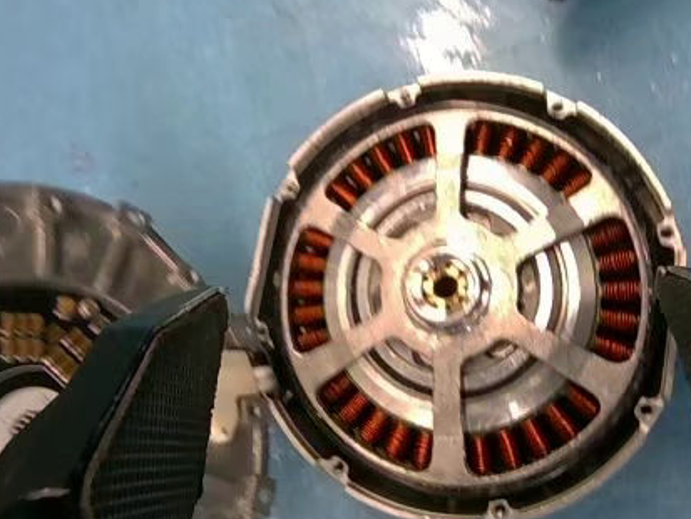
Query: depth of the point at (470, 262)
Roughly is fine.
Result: The image puts the point at (470, 262) at a depth of 14 cm.
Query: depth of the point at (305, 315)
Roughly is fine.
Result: The image puts the point at (305, 315) at a depth of 15 cm.
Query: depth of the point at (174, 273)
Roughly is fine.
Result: The image puts the point at (174, 273) at a depth of 14 cm.
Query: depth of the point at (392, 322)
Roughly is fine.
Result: The image puts the point at (392, 322) at a depth of 15 cm.
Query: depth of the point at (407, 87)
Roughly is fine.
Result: The image puts the point at (407, 87) at a depth of 14 cm.
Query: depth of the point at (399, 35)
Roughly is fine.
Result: The image puts the point at (399, 35) at a depth of 19 cm.
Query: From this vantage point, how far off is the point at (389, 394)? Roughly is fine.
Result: From the lens, the point at (389, 394) is about 15 cm away.
